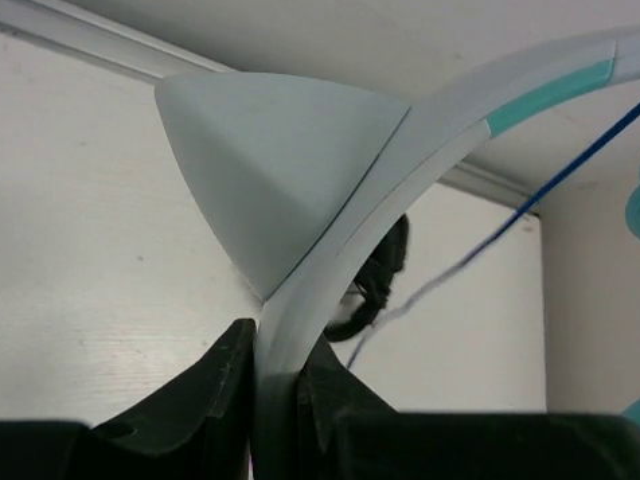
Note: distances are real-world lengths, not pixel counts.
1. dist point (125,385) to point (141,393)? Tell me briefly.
Point (125,385) and point (141,393) are 0.016 m apart.
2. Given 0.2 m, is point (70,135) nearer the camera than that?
nope
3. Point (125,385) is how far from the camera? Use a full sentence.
Relative to the camera, point (125,385) sits at a depth of 0.436 m.
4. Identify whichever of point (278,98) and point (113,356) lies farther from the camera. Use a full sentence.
Looking at point (278,98) and point (113,356), the one further back is point (113,356).
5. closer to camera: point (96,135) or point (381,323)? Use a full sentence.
Of the two, point (96,135) and point (381,323), the one nearest the camera is point (96,135).
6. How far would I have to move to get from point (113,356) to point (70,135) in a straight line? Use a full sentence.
A straight line from point (113,356) to point (70,135) would be 0.191 m long.
